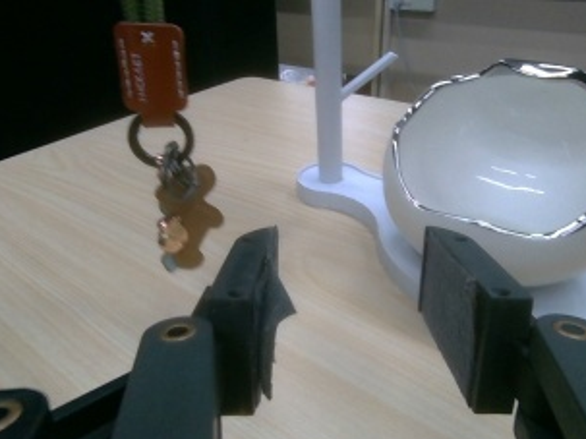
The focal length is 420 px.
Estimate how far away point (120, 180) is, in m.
0.393
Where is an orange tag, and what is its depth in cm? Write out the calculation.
Position in the image: (149, 43)
Edge pixels: (120, 76), (183, 70)
Apparent size = √((183 - 120)² + (76 - 70)²) = 63 px
Physical size ≈ 2.4 cm
Depth = focal length × physical size / apparent size = 420 × 2.4 / 63 = 16.0 cm
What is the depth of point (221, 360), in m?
0.074
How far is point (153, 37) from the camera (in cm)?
15.8
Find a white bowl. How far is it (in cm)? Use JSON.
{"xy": [519, 159], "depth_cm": 27.0}
